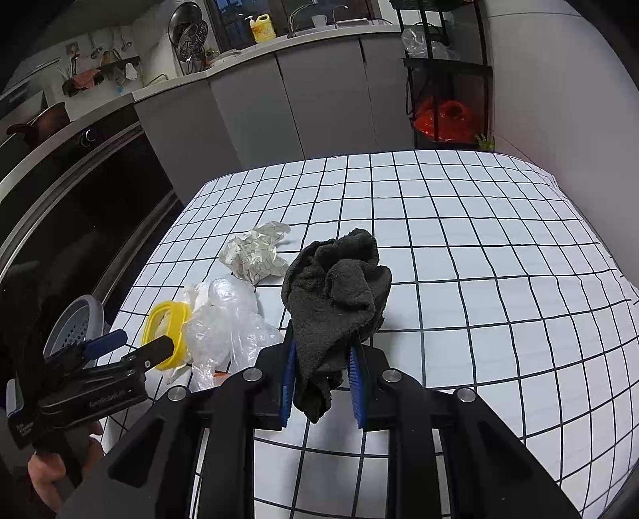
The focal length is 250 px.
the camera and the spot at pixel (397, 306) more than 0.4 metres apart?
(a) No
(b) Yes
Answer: a
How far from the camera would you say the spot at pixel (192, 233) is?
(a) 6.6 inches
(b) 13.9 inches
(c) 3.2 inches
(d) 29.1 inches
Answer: b
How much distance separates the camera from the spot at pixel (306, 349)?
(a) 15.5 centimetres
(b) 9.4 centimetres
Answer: b
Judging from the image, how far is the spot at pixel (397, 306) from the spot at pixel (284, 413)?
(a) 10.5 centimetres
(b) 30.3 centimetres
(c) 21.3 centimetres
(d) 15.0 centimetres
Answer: d
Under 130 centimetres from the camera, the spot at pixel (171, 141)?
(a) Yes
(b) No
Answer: a
